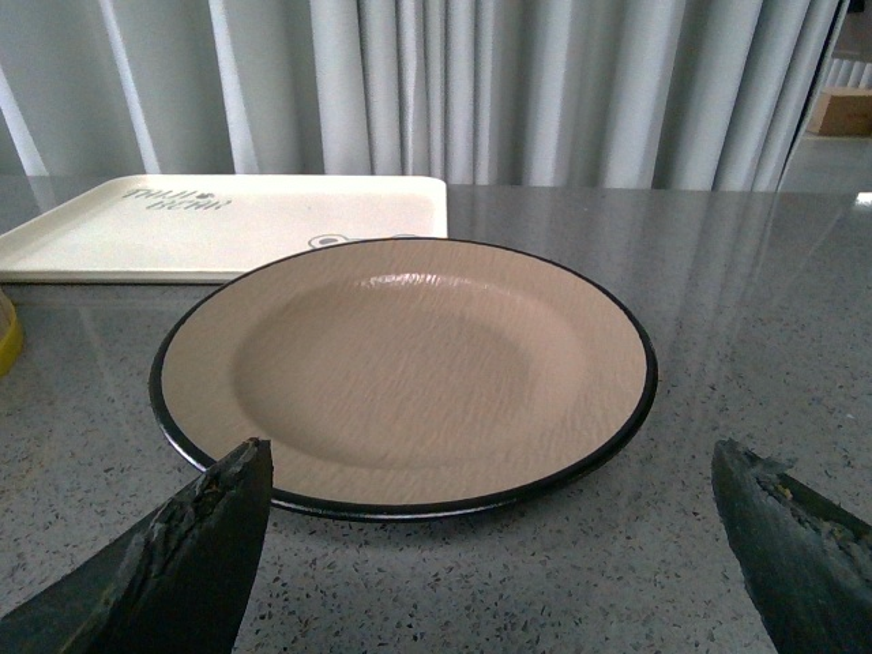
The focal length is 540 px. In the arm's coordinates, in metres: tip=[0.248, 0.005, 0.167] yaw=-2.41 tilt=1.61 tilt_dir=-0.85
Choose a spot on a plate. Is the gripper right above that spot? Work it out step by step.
Plate: pixel (423, 378)
Going straight down, the gripper lands: below the image
Gap right in the image ≈ -0.017 m
Gap up in the image ≈ 0.158 m
Image right, in the arm's axes = (cos(yaw), sin(yaw)) = (cos(-2.41), sin(-2.41)) = (-0.744, -0.668)
Image up, in the arm's axes = (-sin(yaw), cos(yaw)) = (0.668, -0.744)
Move = gap right * image right + gap up * image up = -0.017 * (-0.744, -0.668) + 0.158 * (0.668, -0.744) = (0.118, -0.106) m
New position = tip + move = (0.248, 0.005) + (0.118, -0.106) = (0.366, -0.101) m
Distance to move = sqrt(0.118^2 + (-0.106)^2) = 0.159 m
Lined up (within 0.02 m)? 0.159 >= 0.02, so no
